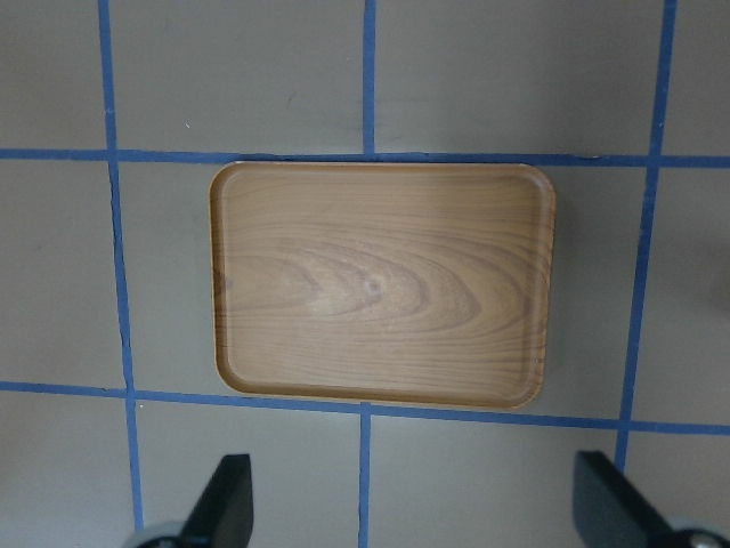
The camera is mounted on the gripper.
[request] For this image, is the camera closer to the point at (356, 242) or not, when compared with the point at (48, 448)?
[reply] yes
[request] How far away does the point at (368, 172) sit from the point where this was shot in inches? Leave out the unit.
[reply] 18.6
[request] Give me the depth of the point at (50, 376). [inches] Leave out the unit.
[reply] 21.6
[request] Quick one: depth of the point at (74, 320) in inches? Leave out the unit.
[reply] 21.0
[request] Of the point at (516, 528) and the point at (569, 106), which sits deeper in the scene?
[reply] point at (516, 528)
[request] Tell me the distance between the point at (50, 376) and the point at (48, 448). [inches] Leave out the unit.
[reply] 3.3
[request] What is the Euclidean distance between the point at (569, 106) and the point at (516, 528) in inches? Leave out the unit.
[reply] 15.8
